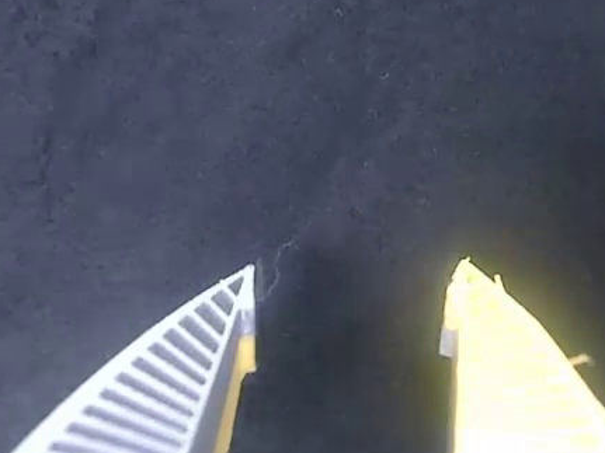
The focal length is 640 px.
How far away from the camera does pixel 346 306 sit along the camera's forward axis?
145 millimetres

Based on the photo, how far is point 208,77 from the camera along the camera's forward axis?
142 mm

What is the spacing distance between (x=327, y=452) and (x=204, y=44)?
9.5 cm

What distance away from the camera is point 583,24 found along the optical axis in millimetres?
145

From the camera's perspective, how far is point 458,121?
0.474 ft

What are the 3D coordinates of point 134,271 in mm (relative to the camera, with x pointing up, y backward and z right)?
(-10, -143, -37)

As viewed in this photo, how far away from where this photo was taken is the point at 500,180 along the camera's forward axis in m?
0.145

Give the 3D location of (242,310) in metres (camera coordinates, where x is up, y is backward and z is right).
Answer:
(-0.015, -0.115, -0.011)

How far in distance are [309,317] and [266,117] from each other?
0.152 ft

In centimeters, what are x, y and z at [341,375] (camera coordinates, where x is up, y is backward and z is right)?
(-3.3, -14.5, 0.9)

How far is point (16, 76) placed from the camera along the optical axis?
0.141m

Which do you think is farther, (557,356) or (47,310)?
(47,310)

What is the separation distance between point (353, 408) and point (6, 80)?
105mm

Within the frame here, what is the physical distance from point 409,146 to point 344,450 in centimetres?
7.0

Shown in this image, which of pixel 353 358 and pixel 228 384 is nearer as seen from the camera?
pixel 228 384

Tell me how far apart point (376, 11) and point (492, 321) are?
75mm

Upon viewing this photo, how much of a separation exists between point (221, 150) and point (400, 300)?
0.173 ft

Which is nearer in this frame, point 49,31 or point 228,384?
point 228,384

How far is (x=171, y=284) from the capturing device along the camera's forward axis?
5.63 inches

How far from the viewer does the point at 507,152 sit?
0.476ft

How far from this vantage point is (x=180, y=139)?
0.142m
